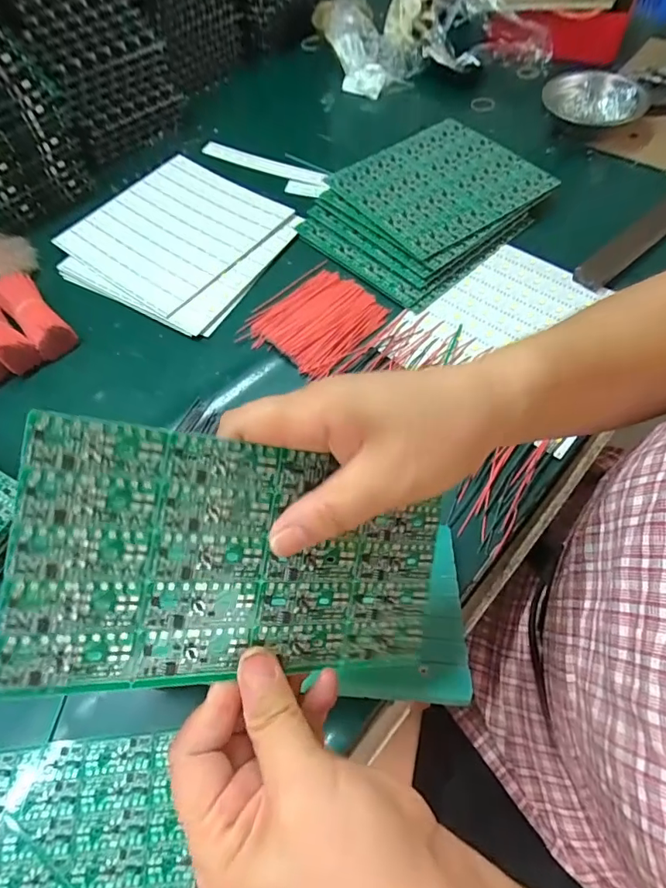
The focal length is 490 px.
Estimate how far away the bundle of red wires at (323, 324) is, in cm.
51.4
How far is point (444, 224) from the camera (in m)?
0.559
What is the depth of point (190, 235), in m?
0.582
